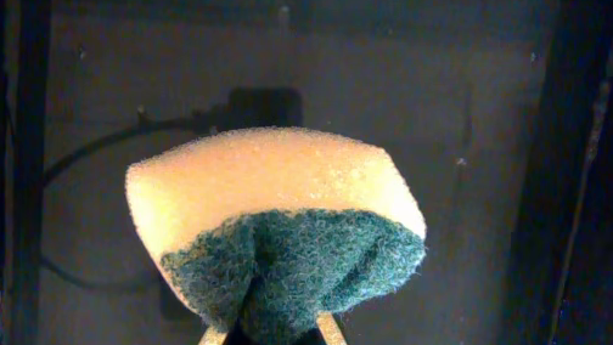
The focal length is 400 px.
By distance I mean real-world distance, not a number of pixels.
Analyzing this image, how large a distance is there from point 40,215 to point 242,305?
3.07 inches

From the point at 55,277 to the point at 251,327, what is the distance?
0.08m

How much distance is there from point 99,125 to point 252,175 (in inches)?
2.65

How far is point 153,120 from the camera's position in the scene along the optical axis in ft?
0.38

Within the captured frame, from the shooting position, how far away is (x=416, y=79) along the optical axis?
125 millimetres

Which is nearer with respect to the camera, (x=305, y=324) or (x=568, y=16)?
(x=305, y=324)

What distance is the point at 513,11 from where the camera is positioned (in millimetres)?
126

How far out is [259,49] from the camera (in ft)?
0.39

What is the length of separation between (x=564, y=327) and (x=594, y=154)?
5.6cm

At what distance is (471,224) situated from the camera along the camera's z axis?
0.13 metres

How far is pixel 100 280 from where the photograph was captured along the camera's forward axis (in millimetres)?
118

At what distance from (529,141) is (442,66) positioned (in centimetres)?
3.8

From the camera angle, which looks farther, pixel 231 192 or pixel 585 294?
pixel 585 294

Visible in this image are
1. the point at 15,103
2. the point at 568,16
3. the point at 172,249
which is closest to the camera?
the point at 172,249

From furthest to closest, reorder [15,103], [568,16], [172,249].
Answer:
[568,16]
[15,103]
[172,249]

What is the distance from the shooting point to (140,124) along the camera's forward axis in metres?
0.12

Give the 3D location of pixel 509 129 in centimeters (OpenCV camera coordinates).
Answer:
(6.4, -1.4, 13.0)

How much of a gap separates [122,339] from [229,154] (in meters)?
0.09

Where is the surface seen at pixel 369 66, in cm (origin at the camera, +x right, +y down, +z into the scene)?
(1.9, -3.2, 12.3)

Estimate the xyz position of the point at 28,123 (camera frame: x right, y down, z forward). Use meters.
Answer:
(-0.081, -0.014, 0.109)

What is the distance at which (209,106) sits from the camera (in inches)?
4.63

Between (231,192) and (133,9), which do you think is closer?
(231,192)

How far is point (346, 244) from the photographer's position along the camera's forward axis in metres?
0.07
